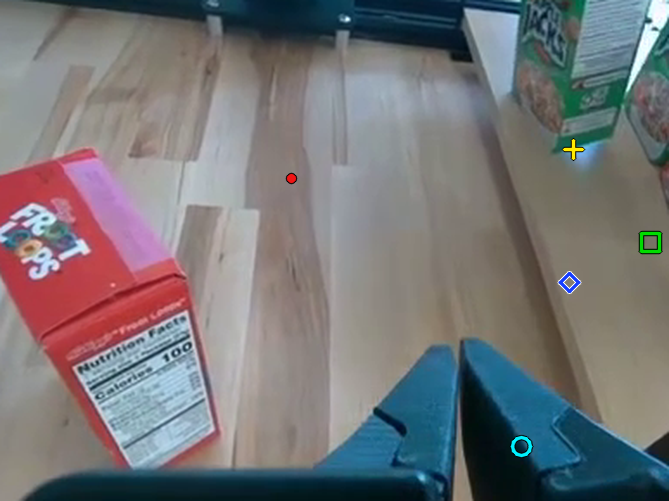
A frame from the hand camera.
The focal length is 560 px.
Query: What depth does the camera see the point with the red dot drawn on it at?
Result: 38.2 centimetres
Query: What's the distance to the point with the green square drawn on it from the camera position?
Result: 30.5 centimetres
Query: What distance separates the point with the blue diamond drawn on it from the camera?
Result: 28.3 centimetres
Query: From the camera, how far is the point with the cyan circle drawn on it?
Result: 6.2 centimetres
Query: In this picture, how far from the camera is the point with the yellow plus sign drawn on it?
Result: 35.8 centimetres
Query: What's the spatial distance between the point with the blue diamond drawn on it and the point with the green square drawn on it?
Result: 6.7 centimetres
